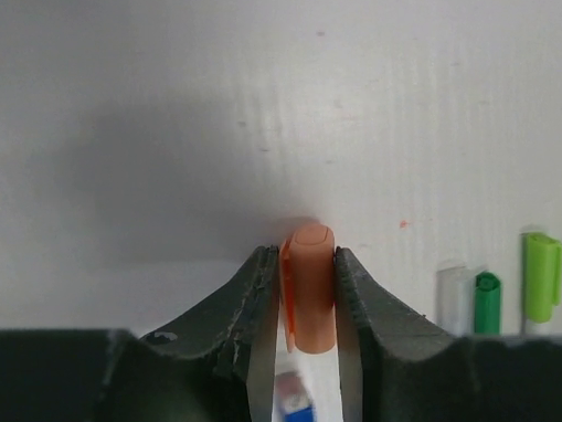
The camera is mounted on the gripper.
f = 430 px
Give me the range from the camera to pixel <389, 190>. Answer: 15.9cm
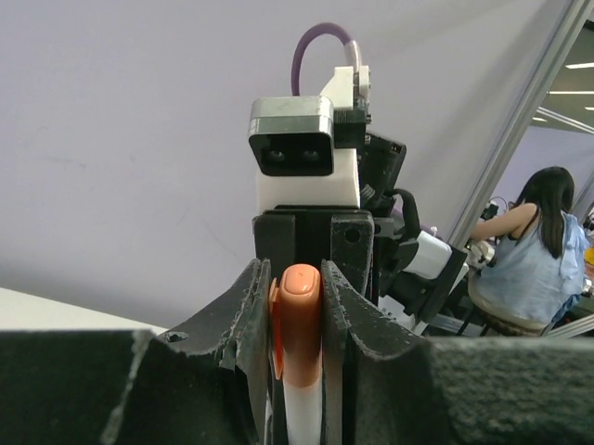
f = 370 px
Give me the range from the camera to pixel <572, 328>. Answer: 232.6cm
